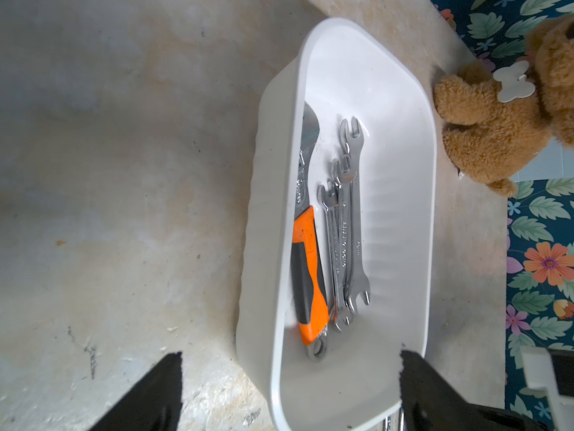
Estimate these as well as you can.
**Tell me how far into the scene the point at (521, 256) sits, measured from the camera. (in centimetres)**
61.1 cm

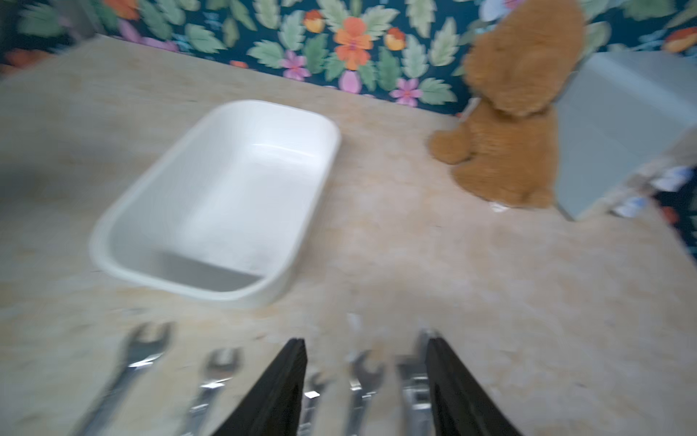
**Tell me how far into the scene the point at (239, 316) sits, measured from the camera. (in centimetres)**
23.9 cm

